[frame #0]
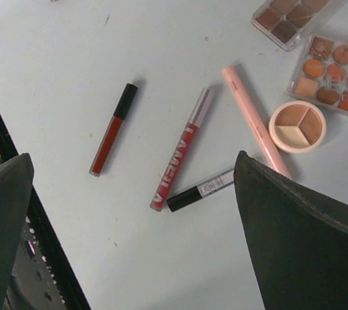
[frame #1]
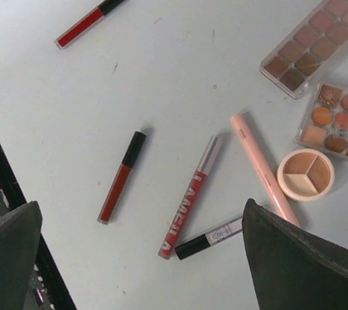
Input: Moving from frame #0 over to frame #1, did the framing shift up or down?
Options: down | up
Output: up
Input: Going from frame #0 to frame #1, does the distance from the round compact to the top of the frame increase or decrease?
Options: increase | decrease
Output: increase
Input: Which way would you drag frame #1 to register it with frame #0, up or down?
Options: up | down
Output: up
